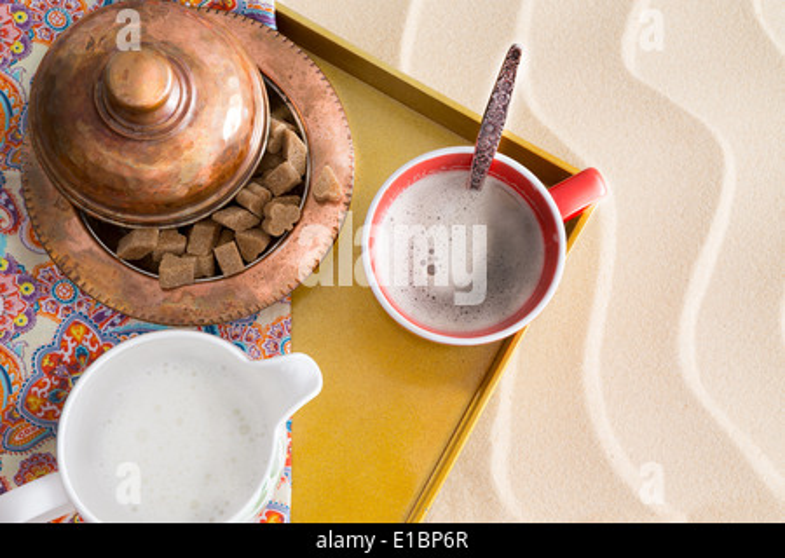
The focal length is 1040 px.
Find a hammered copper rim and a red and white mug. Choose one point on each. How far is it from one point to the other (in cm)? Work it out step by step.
Hammered copper rim: pixel (260, 274), depth ≈ 48.4 cm
Red and white mug: pixel (529, 190), depth ≈ 47.9 cm
Gap across the image ≈ 13.1 cm
Depth gap = 48.4 - 47.9 = 0.5 cm
Distance = √(gap across the image² + depth gap²) = √(13.1² + 0.5²) = 13.1 cm
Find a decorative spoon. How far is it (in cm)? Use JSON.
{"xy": [494, 119], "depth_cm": 44.1}
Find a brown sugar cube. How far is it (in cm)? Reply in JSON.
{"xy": [236, 218], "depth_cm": 47.6}
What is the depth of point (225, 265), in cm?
47.9
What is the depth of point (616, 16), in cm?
59.2
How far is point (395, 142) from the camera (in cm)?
53.0
